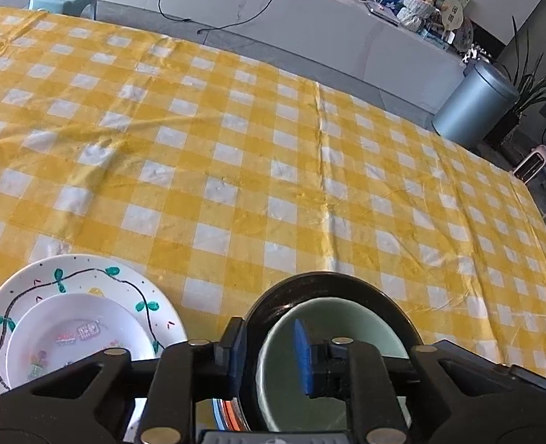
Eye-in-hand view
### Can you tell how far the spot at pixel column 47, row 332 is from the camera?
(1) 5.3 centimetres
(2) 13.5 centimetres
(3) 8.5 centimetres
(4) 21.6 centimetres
(4)

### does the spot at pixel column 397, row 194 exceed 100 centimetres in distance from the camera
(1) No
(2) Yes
(1)

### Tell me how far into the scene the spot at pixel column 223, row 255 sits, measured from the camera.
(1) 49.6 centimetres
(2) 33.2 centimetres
(2)

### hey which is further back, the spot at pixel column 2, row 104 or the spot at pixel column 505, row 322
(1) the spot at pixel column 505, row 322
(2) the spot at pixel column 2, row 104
(1)

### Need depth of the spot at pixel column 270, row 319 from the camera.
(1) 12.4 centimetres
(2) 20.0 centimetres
(2)

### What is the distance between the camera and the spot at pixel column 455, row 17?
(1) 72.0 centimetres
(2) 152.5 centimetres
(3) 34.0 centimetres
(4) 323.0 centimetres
(2)

